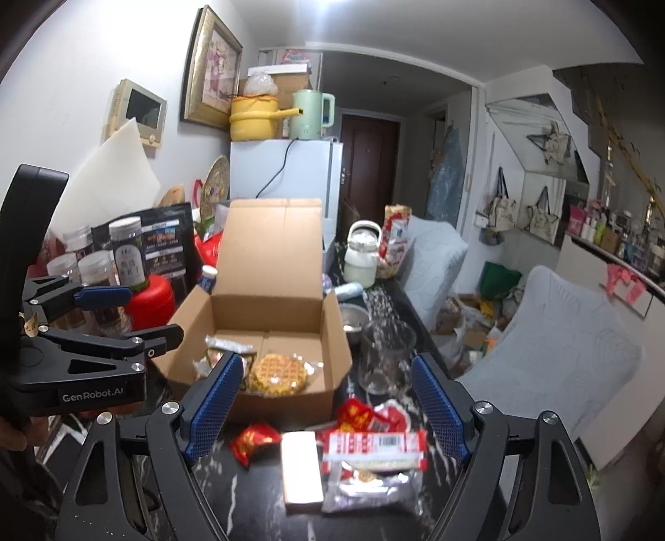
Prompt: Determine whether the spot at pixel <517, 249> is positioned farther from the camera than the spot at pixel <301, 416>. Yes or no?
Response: Yes

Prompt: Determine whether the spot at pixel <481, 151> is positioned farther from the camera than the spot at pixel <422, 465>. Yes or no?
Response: Yes

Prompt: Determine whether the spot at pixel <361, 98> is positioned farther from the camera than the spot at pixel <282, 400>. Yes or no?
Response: Yes

